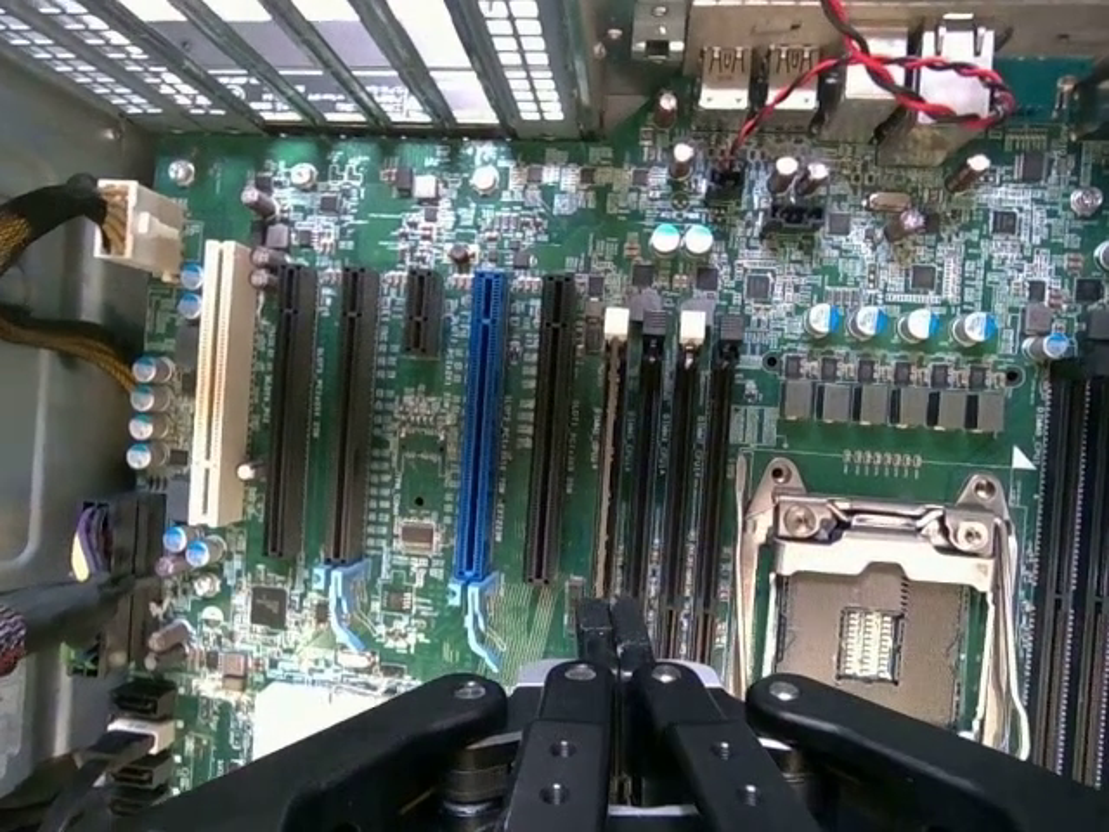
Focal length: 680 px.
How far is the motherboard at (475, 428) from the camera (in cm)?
19.9
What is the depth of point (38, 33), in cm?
16.2
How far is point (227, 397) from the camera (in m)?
0.204
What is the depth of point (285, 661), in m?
0.215
